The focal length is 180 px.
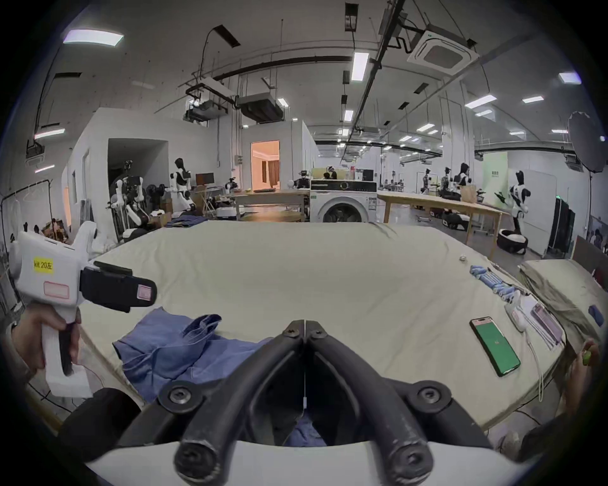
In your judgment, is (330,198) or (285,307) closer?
(285,307)

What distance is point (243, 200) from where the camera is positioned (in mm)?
1706

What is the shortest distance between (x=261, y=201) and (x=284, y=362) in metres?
1.739

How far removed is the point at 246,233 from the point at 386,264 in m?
0.673

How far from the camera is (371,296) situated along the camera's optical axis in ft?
1.337

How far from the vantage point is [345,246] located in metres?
0.719

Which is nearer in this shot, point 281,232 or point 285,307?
point 285,307

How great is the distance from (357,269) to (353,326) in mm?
240

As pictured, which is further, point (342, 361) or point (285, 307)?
point (285, 307)

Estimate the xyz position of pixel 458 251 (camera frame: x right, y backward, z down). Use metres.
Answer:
(0.708, -0.625, 0.038)

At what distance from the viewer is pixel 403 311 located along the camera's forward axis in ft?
1.133

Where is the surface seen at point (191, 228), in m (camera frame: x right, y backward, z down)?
(-0.708, -0.994, -0.096)

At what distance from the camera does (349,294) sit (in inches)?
16.45

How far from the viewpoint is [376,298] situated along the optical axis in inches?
15.75

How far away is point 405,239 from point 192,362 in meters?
0.907

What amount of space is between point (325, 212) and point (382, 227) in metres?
0.546

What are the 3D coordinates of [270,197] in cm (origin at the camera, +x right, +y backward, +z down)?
(-31.6, -166.7, -43.5)

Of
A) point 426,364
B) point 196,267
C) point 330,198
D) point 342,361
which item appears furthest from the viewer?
point 330,198

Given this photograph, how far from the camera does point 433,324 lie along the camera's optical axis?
0.959ft

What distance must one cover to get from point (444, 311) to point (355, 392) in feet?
1.407

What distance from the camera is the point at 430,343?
24.9 centimetres

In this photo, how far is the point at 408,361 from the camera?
223 millimetres

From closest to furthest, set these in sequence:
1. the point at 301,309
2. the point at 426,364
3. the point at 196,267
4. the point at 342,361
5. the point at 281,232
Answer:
the point at 342,361 < the point at 426,364 < the point at 301,309 < the point at 196,267 < the point at 281,232
